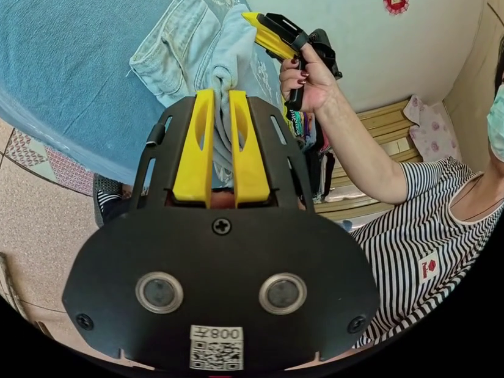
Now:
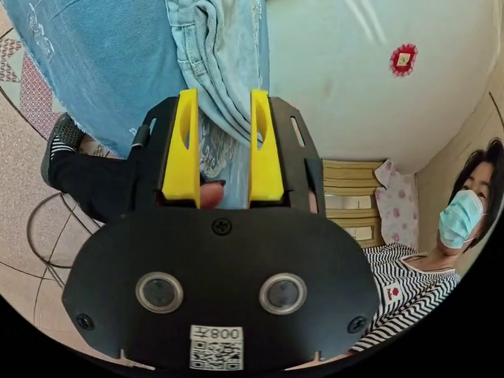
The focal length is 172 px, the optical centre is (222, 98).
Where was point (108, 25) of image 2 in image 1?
[103, 133]
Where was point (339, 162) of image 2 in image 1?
[367, 112]
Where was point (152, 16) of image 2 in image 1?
[133, 101]
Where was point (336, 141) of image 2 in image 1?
[356, 96]
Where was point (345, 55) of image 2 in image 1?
[337, 12]
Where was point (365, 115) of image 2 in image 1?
[375, 63]
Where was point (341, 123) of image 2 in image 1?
[355, 77]
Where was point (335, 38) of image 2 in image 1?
out of view
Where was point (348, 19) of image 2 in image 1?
out of view
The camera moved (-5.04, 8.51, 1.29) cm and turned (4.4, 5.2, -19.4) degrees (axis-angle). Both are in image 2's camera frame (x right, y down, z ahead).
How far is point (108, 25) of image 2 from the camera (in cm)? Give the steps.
Same point in image 1: (103, 133)
Lens distortion: too large to triangulate
Estimated depth: about 16.0 cm
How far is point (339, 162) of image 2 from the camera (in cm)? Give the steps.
Same point in image 1: (367, 112)
Lens distortion: too large to triangulate
Estimated depth: about 199.4 cm
